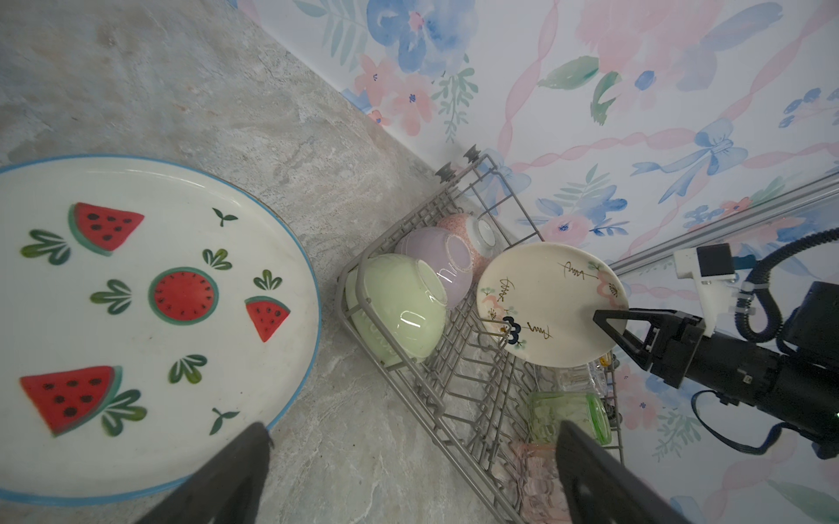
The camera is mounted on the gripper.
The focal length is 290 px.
Which side of the fruit-print plate at (158, 295) do I nudge, left or right, so it ends up closer to the middle of the image? Return JSON.
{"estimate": "left"}

Which side of the cream floral plate at (552, 304) would you tap to send it toward the middle of the picture, left or right? Return JSON.
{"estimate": "right"}

